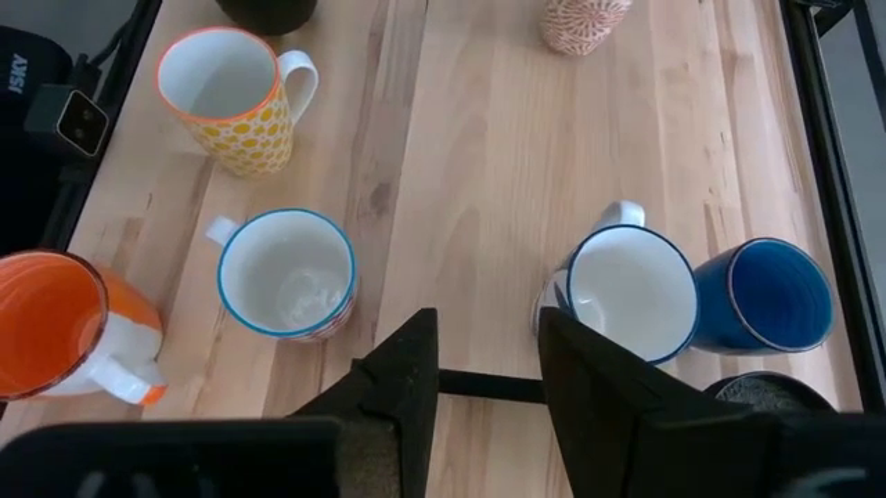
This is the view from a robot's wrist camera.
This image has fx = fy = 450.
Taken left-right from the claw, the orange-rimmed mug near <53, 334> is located 29.1 cm left.
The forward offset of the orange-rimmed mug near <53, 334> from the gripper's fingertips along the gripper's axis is 17.8 cm.
